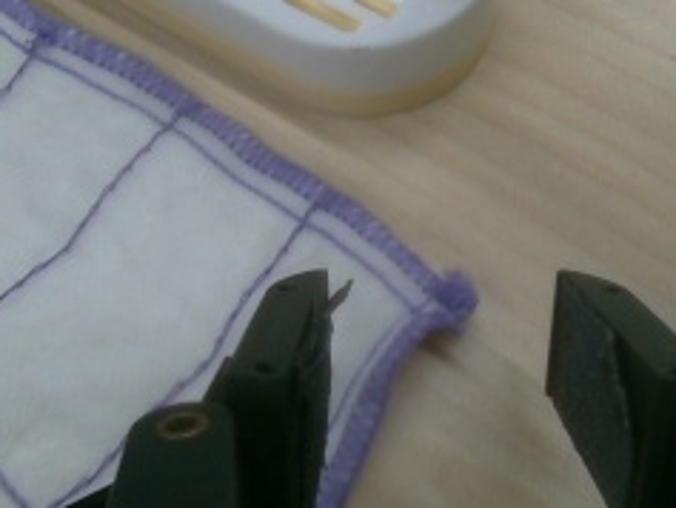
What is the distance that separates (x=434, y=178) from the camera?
15.0 cm

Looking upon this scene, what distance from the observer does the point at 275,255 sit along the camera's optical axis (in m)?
0.148

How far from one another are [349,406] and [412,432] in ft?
0.047

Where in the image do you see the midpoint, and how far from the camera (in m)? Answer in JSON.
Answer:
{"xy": [437, 406], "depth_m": 0.129}

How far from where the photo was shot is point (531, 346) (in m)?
0.132

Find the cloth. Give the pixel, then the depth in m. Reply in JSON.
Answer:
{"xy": [69, 261], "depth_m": 0.154}

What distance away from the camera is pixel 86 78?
0.574ft

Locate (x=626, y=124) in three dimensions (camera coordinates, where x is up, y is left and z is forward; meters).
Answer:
(0.032, -0.072, 0.150)

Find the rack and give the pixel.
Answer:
(306,4)

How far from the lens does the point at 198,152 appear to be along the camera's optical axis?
16.1cm

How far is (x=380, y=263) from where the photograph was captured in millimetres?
143

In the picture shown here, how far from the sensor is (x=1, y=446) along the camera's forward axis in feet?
0.453

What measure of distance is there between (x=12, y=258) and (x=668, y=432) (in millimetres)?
147

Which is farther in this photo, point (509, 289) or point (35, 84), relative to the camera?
point (35, 84)

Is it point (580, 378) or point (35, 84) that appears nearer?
point (580, 378)

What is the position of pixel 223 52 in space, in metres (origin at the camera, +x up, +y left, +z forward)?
(0.052, 0.029, 0.164)

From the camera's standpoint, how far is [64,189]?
0.531 ft

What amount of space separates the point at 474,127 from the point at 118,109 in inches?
3.68

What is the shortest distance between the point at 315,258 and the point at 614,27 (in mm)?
101

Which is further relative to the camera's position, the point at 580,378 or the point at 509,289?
the point at 509,289
